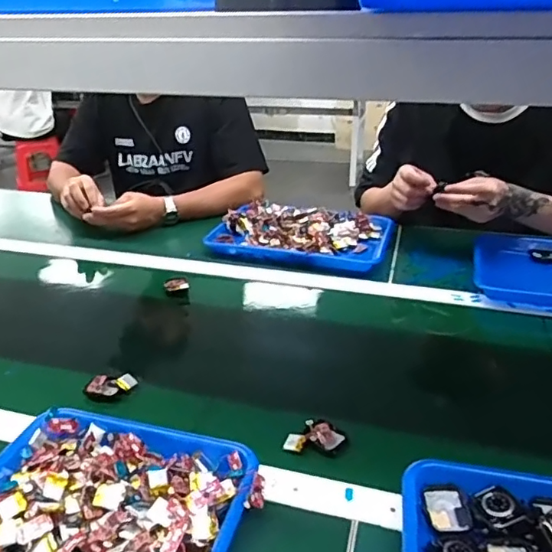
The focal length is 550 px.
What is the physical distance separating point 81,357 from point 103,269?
0.355 metres

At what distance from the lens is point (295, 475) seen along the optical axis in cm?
53.5

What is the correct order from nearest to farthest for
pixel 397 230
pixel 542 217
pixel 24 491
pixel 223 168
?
pixel 24 491
pixel 542 217
pixel 397 230
pixel 223 168

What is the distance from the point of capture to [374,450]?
0.591 m

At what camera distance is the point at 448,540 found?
17.89 inches

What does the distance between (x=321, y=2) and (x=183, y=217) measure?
74.7 cm

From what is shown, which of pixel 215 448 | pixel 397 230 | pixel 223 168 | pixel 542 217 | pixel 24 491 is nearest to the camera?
pixel 24 491

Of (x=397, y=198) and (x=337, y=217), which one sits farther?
(x=337, y=217)

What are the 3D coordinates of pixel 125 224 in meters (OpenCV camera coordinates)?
(-0.295, -0.101, 1.071)

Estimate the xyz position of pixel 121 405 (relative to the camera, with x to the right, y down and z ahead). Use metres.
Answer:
(-0.181, 0.150, 0.644)

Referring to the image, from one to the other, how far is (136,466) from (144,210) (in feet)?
2.076

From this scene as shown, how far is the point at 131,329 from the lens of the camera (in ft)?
4.573

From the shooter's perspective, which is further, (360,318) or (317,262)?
(360,318)

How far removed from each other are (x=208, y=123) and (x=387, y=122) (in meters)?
0.387

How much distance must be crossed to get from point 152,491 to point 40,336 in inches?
36.77

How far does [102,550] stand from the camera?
443 millimetres

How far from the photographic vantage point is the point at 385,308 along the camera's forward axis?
1068mm

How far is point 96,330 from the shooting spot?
136.5cm

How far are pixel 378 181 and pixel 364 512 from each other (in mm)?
774

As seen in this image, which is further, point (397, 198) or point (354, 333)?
point (354, 333)

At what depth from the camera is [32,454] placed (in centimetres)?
53.9

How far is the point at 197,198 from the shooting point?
1121 mm

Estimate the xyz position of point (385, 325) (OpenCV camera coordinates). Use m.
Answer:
(0.215, 0.097, 1.102)
